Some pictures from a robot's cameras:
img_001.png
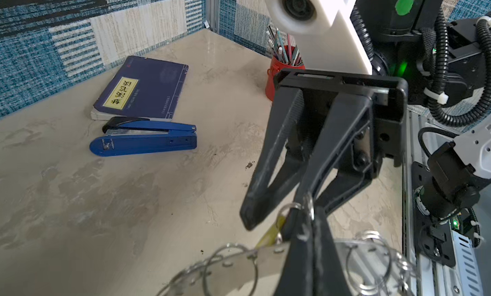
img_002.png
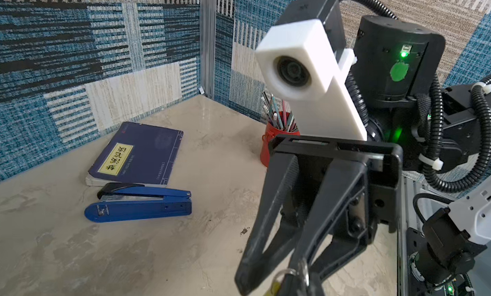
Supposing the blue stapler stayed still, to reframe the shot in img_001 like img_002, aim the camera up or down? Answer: Up.
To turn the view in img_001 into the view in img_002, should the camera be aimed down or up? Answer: Up.
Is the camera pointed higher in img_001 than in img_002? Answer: No.
